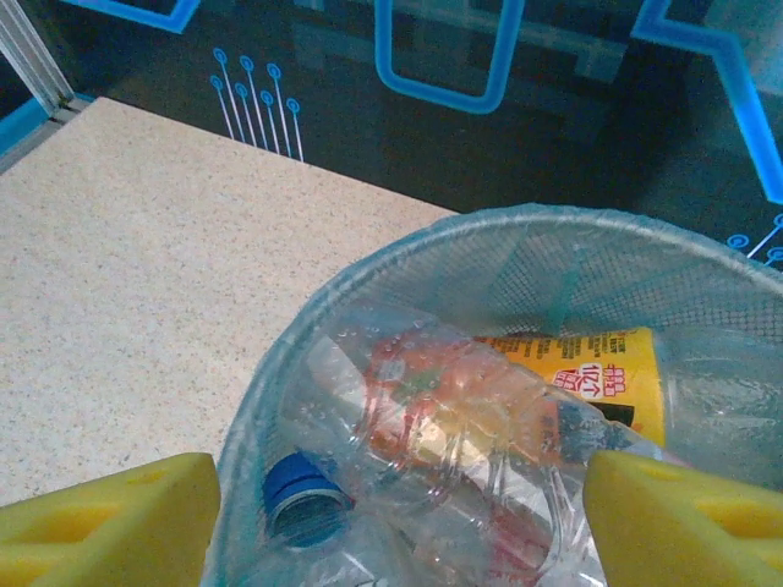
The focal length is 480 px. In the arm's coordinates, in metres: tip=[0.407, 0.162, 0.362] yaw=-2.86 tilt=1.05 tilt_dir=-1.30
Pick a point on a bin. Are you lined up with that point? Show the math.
Bin: at (529, 268)
Going straight down, the gripper lands at: (388, 584)
Offset right in the image ≈ 0.065 m
Offset up in the image ≈ 0.117 m
Image right, in the arm's axes = (cos(yaw), sin(yaw)) = (cos(-2.86), sin(-2.86)) = (-0.961, -0.278)
Image up, in the arm's axes = (-sin(yaw), cos(yaw)) = (0.278, -0.961)
Move = offset right × image right + offset up × image up = 0.065 × (-0.961, -0.278) + 0.117 × (0.278, -0.961) = (-0.030, -0.131) m
Target = tip + move = (0.407, 0.162) + (-0.030, -0.131) = (0.377, 0.031) m
Length of the move = √((-0.030)² + (-0.131)²) = 0.134 m
Lined up (within 0.02 m)? 0.134 ≥ 0.02, so no
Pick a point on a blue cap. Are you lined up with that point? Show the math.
Blue cap: at (297, 492)
Going straight down, the gripper lands at: (388, 584)
Offset right in the image ≈ -0.033 m
Offset up in the image ≈ 0.014 m
Image right, in the arm's axes = (cos(yaw), sin(yaw)) = (cos(-2.86), sin(-2.86)) = (-0.961, -0.278)
Image up, in the arm's axes = (-sin(yaw), cos(yaw)) = (0.278, -0.961)
Move = offset right × image right + offset up × image up = -0.033 × (-0.961, -0.278) + 0.014 × (0.278, -0.961) = (0.036, -0.004) m
Target = tip + move = (0.407, 0.162) + (0.036, -0.004) = (0.443, 0.158) m
Length of the move = √(0.036² + (-0.004)²) = 0.036 m
Lined up (within 0.02 m)? 0.036 ≥ 0.02, so no
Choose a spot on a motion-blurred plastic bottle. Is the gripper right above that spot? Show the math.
Motion-blurred plastic bottle: at (697, 390)
Going straight down, the gripper lands at: (388, 584)
Offset right in the image ≈ 0.116 m
Offset up in the image ≈ 0.050 m
Image right, in the arm's axes = (cos(yaw), sin(yaw)) = (cos(-2.86), sin(-2.86)) = (-0.961, -0.278)
Image up, in the arm's axes = (-sin(yaw), cos(yaw)) = (0.278, -0.961)
Move = offset right × image right + offset up × image up = 0.116 × (-0.961, -0.278) + 0.050 × (0.278, -0.961) = (-0.098, -0.080) m
Target = tip + move = (0.407, 0.162) + (-0.098, -0.080) = (0.309, 0.082) m
Length of the move = √((-0.098)² + (-0.080)²) = 0.127 m
Lined up (within 0.02 m)? 0.127 ≥ 0.02, so no
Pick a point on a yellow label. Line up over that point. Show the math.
Yellow label: at (609, 367)
Going straight down, the gripper lands at: (388, 584)
Offset right in the image ≈ 0.083 m
Offset up in the image ≈ 0.057 m
Image right, in the arm's axes = (cos(yaw), sin(yaw)) = (cos(-2.86), sin(-2.86)) = (-0.961, -0.278)
Image up, in the arm's axes = (-sin(yaw), cos(yaw)) = (0.278, -0.961)
Move = offset right × image right + offset up × image up = 0.083 × (-0.961, -0.278) + 0.057 × (0.278, -0.961) = (-0.064, -0.078) m
Target = tip + move = (0.407, 0.162) + (-0.064, -0.078) = (0.343, 0.084) m
Length of the move = √((-0.064)² + (-0.078)²) = 0.101 m
Lined up before moving (within 0.02 m)? 0.101 ≥ 0.02, so no
